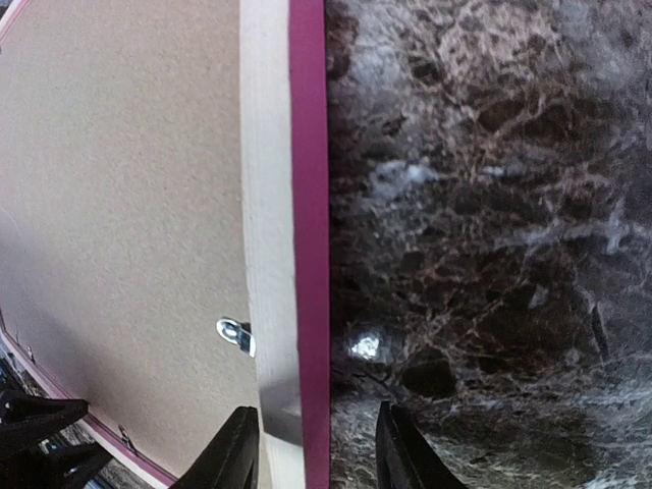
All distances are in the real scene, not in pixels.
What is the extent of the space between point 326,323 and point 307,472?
5.4cm

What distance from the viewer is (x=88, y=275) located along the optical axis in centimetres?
15.1

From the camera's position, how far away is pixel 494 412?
0.084m

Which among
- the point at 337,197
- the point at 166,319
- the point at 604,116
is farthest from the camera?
the point at 166,319

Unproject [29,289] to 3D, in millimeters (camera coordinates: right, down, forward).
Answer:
(-221, 34, 204)

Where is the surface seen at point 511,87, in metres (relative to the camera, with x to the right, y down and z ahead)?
(0.046, -0.037, 0.067)

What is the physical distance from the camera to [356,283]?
96mm

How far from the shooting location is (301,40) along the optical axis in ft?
0.251

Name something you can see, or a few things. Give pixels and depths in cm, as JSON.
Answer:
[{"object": "rail", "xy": [267, 153], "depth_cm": 8.1}]

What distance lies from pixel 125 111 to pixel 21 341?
297 millimetres

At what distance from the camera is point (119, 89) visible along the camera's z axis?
116 millimetres

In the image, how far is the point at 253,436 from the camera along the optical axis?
8.9cm

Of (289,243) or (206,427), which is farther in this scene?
(206,427)

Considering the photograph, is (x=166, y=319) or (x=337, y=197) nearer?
(x=337, y=197)

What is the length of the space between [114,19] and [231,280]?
0.124 meters

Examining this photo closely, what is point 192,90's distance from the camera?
0.331ft

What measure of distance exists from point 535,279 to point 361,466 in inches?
3.47

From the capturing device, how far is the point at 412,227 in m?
0.086
